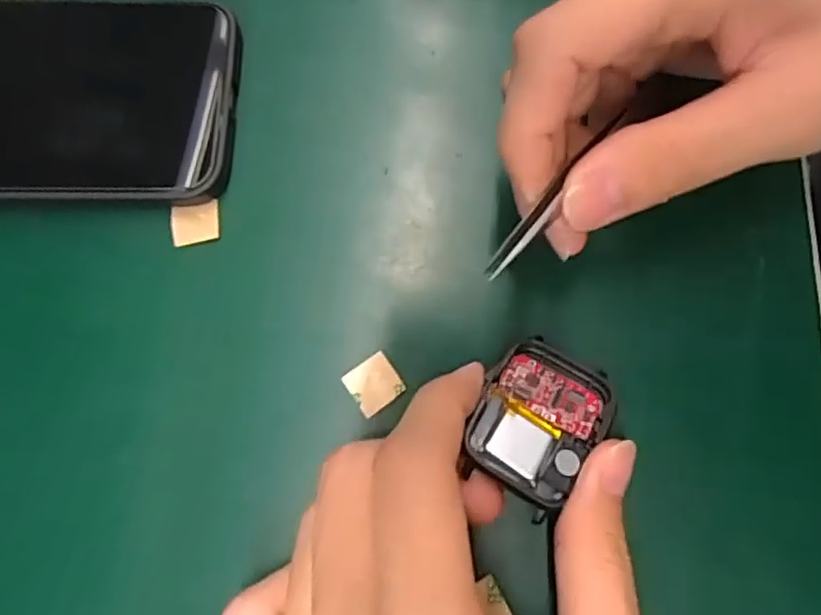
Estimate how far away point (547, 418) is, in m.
0.183
